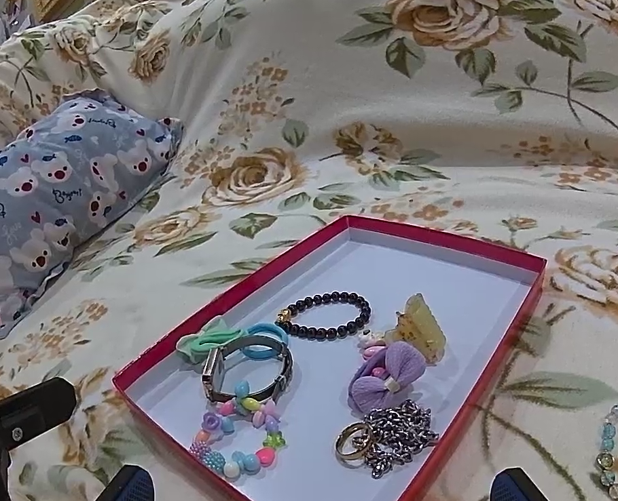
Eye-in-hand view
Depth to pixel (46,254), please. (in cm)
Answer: approximately 61 centimetres
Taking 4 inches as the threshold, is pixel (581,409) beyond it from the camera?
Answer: yep
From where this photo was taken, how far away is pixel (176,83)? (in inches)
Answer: approximately 31 inches
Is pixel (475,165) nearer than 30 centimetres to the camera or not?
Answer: nope
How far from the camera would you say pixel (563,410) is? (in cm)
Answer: approximately 20 centimetres
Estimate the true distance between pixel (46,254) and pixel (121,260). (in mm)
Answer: approximately 152 millimetres
